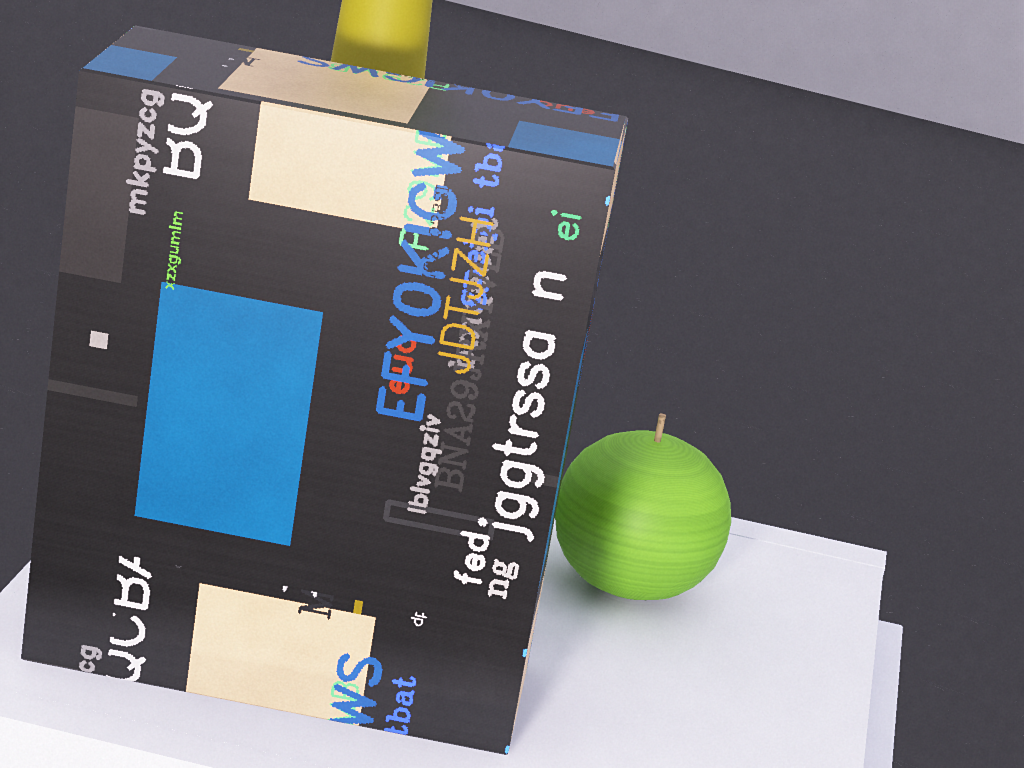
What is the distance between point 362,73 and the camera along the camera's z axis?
743mm

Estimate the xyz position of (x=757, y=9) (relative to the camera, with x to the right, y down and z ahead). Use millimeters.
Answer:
(439, -670, 4328)

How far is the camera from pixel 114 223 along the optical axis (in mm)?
711

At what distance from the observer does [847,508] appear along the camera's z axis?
8.372 feet

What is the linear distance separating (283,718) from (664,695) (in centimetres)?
13.5

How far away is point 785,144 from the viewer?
3946 millimetres

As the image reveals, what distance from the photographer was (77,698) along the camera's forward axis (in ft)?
2.457

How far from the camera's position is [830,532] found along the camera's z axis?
2.485m

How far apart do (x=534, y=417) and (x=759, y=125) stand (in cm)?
337.3

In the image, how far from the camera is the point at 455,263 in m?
0.704

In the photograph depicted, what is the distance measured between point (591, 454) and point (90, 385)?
0.208 metres

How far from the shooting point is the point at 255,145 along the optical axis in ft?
2.291

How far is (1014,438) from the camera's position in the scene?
283.2 cm

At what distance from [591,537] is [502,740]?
0.380ft

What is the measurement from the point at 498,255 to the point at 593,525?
175mm

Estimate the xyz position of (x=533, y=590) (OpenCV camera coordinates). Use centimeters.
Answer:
(0.7, 6.3, 73.7)

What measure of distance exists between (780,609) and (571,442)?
1.709 meters

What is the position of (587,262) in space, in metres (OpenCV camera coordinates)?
(0.022, -0.035, 0.700)
